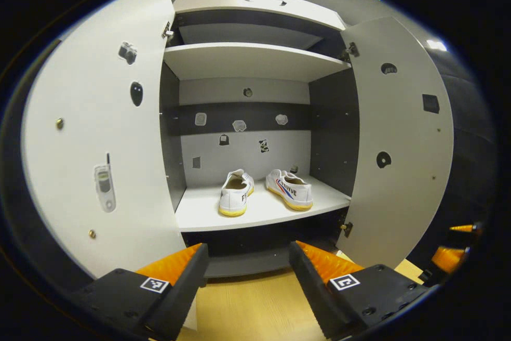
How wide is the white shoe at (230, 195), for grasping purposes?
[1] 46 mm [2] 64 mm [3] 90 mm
[2]
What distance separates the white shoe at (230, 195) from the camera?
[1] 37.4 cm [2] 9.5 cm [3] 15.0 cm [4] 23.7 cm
[1]
